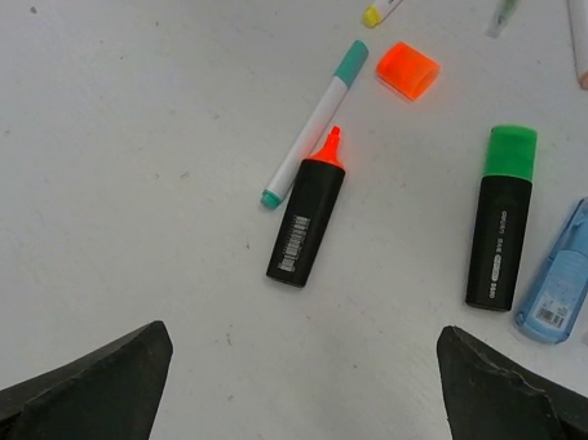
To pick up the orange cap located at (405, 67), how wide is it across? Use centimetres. Around 3.4 cm.
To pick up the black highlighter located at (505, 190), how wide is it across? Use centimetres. Around 2.6 cm.
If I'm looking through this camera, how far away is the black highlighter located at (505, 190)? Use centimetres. Around 27.4 cm.
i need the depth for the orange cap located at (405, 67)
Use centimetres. Around 30.8 cm.
